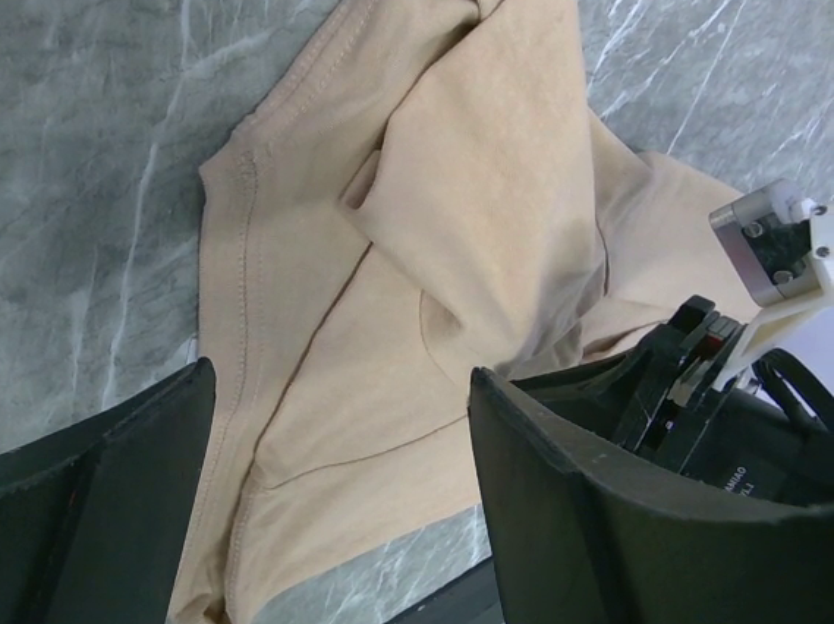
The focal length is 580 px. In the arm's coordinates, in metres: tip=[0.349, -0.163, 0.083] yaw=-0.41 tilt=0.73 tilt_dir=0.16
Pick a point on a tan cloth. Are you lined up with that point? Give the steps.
Tan cloth: at (425, 214)
Going straight down, the gripper lands at: (225, 281)
Offset right in the image ~ 0.079 m
Offset up in the image ~ 0.012 m
Image right, in the arm's axes = (cos(yaw), sin(yaw)) = (cos(-0.41), sin(-0.41)) = (0.917, -0.399)
Image up, in the arm's axes = (-sin(yaw), cos(yaw)) = (0.399, 0.917)
Move = offset right * image right + offset up * image up = 0.079 * (0.917, -0.399) + 0.012 * (0.399, 0.917) = (0.077, -0.021) m
Goal = tip + move = (0.349, -0.163) + (0.077, -0.021) = (0.426, -0.184) m
Length of the move = sqrt(0.077**2 + (-0.021)**2) = 0.080 m
Lined up (within 0.02 m)? 0.080 >= 0.02, so no
